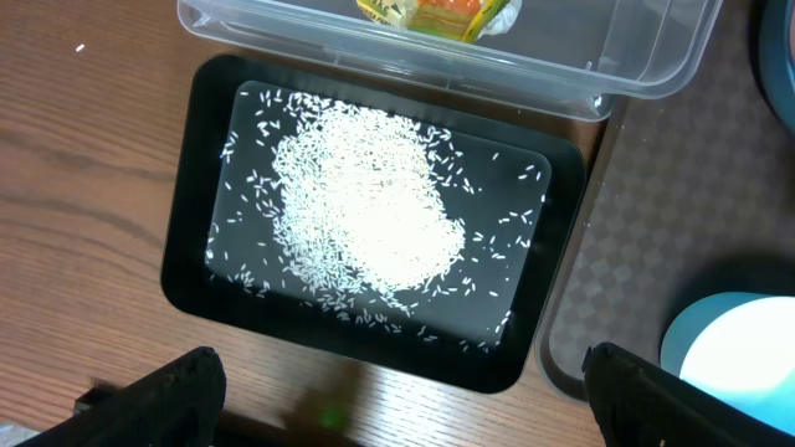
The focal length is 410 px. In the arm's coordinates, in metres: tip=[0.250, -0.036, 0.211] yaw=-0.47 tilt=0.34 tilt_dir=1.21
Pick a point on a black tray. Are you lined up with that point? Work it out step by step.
Black tray: at (485, 371)
Spot straight below the gripper: (410, 233)
Gap right in the image ≈ 0.060 m
Gap up in the image ≈ -0.107 m
Image right, in the arm's axes = (cos(yaw), sin(yaw)) = (cos(-0.47), sin(-0.47)) = (0.892, -0.453)
Image up, in the arm's axes = (-sin(yaw), cos(yaw)) = (0.453, 0.892)
Move = gap right * image right + gap up * image up = 0.060 * (0.892, -0.453) + (-0.107) * (0.453, 0.892) = (0.005, -0.123) m
Target = tip + move = (0.250, -0.036) + (0.005, -0.123) = (0.255, -0.159) m
Distance to move = sqrt(0.005^2 + (-0.123)^2) = 0.123 m
Lined up (within 0.02 m)? 0.123 >= 0.02, so no
